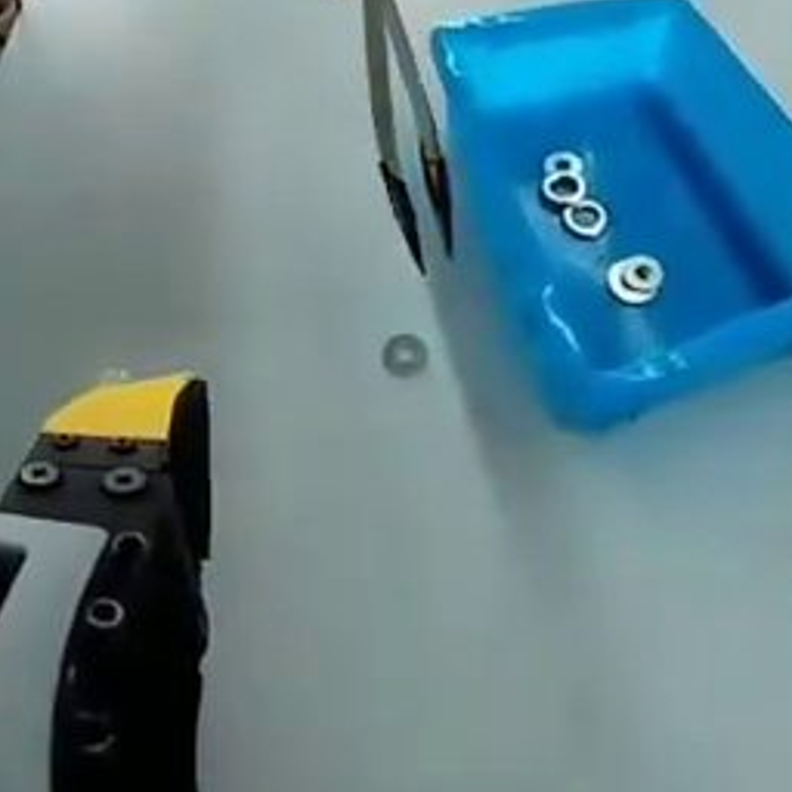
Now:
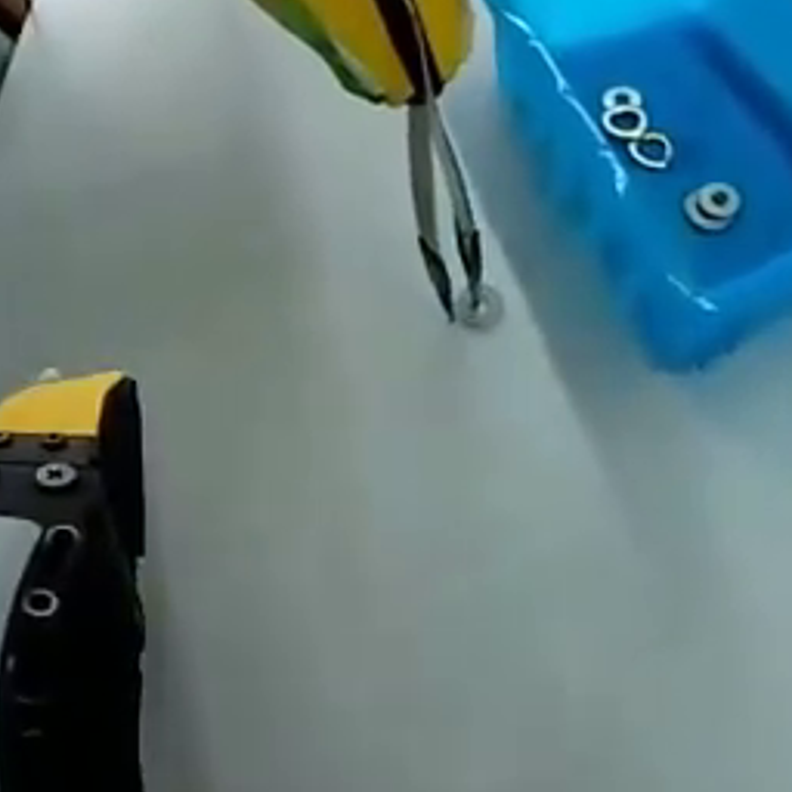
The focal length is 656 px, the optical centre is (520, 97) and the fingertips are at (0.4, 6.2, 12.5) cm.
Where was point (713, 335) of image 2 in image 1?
[620, 408]
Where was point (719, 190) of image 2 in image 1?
[644, 263]
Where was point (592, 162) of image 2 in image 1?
[524, 226]
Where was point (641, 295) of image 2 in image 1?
[554, 363]
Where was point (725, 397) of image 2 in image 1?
[629, 464]
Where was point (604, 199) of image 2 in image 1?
[531, 263]
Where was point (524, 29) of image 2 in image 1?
[473, 90]
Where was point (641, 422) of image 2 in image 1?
[546, 480]
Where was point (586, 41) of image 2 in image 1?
[534, 105]
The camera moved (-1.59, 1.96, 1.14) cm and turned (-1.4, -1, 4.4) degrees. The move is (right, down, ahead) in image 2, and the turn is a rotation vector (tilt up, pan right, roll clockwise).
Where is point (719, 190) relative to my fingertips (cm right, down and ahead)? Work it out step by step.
Match in image 1: (644, 263)
Lens distortion: small
With the camera's turn undone = (644, 263) rotated by (1.4, 1, -4.4) degrees = (667, 236)
Disparity in x = 667 - 719 = -52 px
Pixels from centre = 667 - 520 = 147 px
Depth = (focal length × move right - pixels from centre × move ahead) / disparity = (656 × (-1.59) - 147 × 1.14) / (-52) = (-1043.04 - 167.58) / (-52) = -1210.62 / (-52) = 23.3 cm
Right of the camera ≈ 7.3 cm
Down from the camera ≈ 3.4 cm
From the fingertips = (right, down, depth) - fingertips = (7.3, 3.4, 23.3) - (0.4, 6.2, 12.5) = (6.9, -2.8, 10.8) cm
Between the fingers? no
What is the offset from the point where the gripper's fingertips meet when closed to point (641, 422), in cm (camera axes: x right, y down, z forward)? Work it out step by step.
Match in image 1: (546, 480)
Lens distortion: too large to triangulate
Estimated depth ≈ 17.4 cm
Right of the camera ≈ 3.6 cm
Down from the camera ≈ 9.6 cm
From the fingertips = (right, down, depth) - fingertips = (3.6, 9.6, 17.4) - (0.4, 6.2, 12.5) = (3.2, 3.4, 4.9) cm
Between the fingers? no
